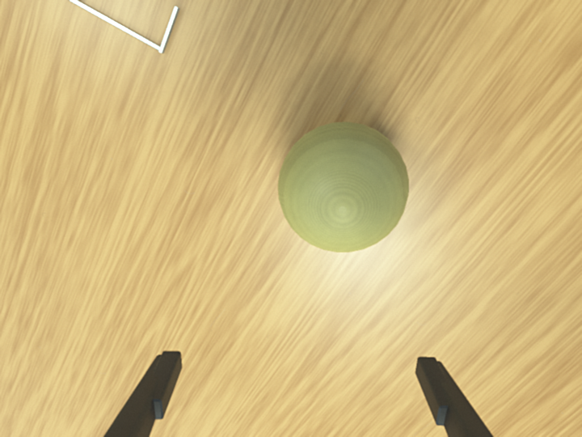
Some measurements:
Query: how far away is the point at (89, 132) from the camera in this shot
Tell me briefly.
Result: I'd say 244 millimeters.
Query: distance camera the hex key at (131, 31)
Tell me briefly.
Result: Depth: 217 millimeters.
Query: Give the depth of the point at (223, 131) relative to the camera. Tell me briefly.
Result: About 234 millimeters.
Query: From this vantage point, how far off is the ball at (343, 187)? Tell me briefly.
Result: 170 millimeters, roughly.
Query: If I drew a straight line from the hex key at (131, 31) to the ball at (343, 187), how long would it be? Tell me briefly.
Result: I get 150 millimeters.
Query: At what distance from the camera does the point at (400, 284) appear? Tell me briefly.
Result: Its depth is about 257 millimeters.
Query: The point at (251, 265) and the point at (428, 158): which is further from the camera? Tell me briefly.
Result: The point at (251, 265) is more distant.
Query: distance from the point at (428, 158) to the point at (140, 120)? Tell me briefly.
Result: My estimate is 172 millimeters.
